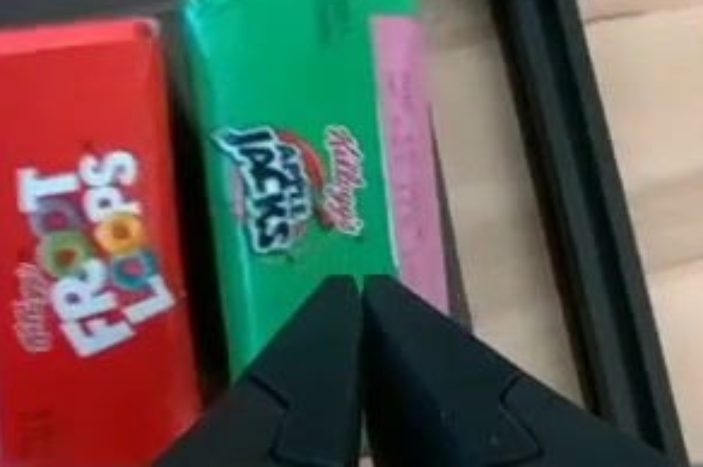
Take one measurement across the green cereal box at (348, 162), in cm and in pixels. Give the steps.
Physical size ≈ 3.9 cm
Endpoints: (206, 181), (431, 152)
Apparent size = sqrt((431 - 206)^2 + (181 - 152)^2) = 227 px
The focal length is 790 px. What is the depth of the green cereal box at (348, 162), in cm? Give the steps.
Distance from the camera = focal length * physical size / apparent size = 790 * 3.9 / 227 = 13.6 cm
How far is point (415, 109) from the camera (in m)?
0.135
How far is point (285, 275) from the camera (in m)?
0.123
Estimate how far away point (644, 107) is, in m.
0.263
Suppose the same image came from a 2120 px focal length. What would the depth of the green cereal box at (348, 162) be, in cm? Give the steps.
Distance from the camera = focal length * physical size / apparent size = 2120 * 3.9 / 227 = 36.4 cm
